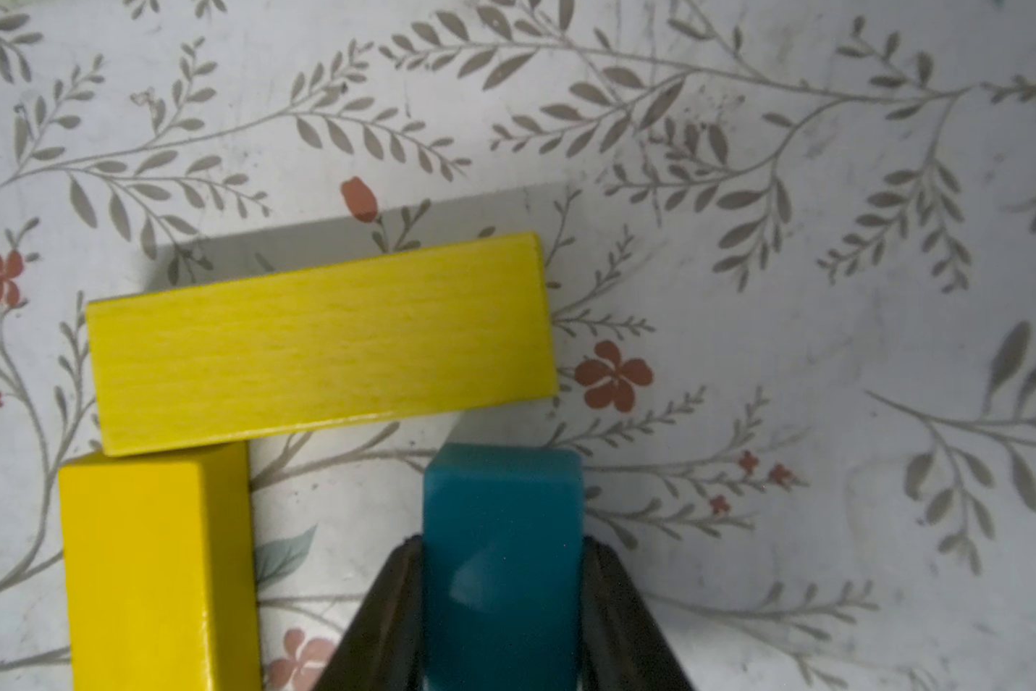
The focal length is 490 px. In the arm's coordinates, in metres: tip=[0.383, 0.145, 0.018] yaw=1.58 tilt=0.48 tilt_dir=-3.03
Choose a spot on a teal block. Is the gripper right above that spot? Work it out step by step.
Teal block: at (502, 497)
Going straight down, the gripper lands at: (511, 572)
Gap right in the picture ≈ -0.001 m
Gap up in the picture ≈ 0.019 m
Picture right, in the arm's axes = (cos(yaw), sin(yaw)) = (cos(1.58), sin(1.58)) = (-0.009, 1.000)
Picture up, in the arm's axes = (-sin(yaw), cos(yaw)) = (-1.000, -0.009)
Move = gap right · picture right + gap up · picture up = -0.001 · (-0.009, 1.000) + 0.019 · (-1.000, -0.009) = (-0.019, -0.001) m
Goal = tip + move = (0.383, 0.145) + (-0.019, -0.001) = (0.364, 0.144) m
Length of the move = √((-0.019)² + (-0.001)²) = 0.019 m
Lined up (within 0.02 m)? 0.019 < 0.02, so yes
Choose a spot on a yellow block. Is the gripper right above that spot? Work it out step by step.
Yellow block: at (406, 334)
Going straight down, the gripper lands at: (511, 572)
Gap right in the picture ≈ -0.020 m
Gap up in the picture ≈ 0.043 m
Picture right, in the arm's axes = (cos(yaw), sin(yaw)) = (cos(1.58), sin(1.58)) = (-0.009, 1.000)
Picture up, in the arm's axes = (-sin(yaw), cos(yaw)) = (-1.000, -0.009)
Move = gap right · picture right + gap up · picture up = -0.020 · (-0.009, 1.000) + 0.043 · (-1.000, -0.009) = (-0.043, -0.020) m
Goal = tip + move = (0.383, 0.145) + (-0.043, -0.020) = (0.340, 0.125) m
Length of the move = √((-0.043)² + (-0.020)²) = 0.047 m
Lined up (within 0.02 m)? 0.047 ≥ 0.02, so no
